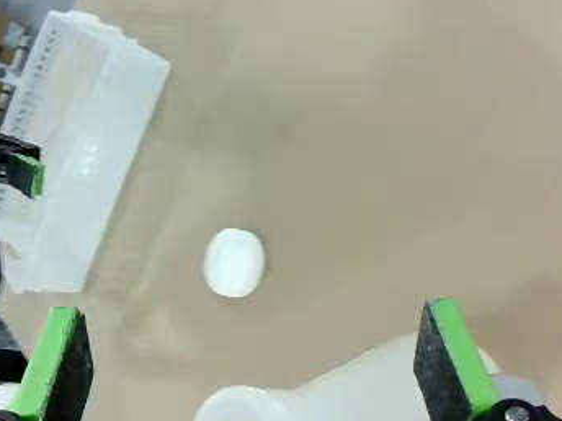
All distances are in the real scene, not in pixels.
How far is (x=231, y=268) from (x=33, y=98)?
40.0 cm

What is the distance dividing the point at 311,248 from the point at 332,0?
0.20 metres

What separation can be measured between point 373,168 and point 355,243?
5.2 cm

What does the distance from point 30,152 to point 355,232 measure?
0.23 metres

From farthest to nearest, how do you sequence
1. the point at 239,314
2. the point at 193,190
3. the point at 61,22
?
the point at 61,22, the point at 193,190, the point at 239,314

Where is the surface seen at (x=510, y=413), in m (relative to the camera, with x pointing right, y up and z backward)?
(0.043, -0.038, -0.100)

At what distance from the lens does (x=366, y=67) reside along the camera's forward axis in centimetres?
41.2

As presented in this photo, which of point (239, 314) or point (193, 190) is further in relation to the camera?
point (193, 190)

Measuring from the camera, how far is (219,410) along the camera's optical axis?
8.40 inches

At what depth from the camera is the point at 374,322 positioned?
0.37m

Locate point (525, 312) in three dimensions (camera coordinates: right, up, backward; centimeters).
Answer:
(13.5, -5.8, -30.5)

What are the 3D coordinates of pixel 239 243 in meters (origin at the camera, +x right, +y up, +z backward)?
(-0.032, -0.026, -0.451)

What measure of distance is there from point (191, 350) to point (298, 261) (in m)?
0.13

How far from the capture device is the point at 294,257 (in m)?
0.42

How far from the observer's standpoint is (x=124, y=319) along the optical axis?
0.55m

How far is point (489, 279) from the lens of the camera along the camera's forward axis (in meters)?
0.32

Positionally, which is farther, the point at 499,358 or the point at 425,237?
the point at 425,237

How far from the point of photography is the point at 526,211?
0.32m

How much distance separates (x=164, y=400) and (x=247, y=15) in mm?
351

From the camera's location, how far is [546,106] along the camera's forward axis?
0.32 m

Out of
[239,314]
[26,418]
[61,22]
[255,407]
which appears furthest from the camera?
[61,22]

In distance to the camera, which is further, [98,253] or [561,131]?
[98,253]

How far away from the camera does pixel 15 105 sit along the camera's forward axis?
2.207 ft
